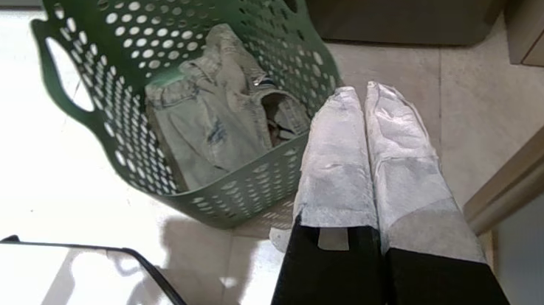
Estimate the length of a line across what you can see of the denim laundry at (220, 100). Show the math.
True size ~ 21.2 cm
Edges: (158, 135), (267, 75)
Apparent size = sqrt((267 - 158)**2 + (135 - 75)**2) = 124 px
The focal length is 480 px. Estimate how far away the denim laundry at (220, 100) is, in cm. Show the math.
Depth = focal length * true size / apparent size = 480 * 21.2 / 124 = 82.1 cm
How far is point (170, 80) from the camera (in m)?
0.859
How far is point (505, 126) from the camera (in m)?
0.878
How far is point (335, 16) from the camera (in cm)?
82.6
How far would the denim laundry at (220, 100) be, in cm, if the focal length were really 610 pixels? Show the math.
Depth = focal length * true size / apparent size = 610 * 21.2 / 124 = 104.3 cm
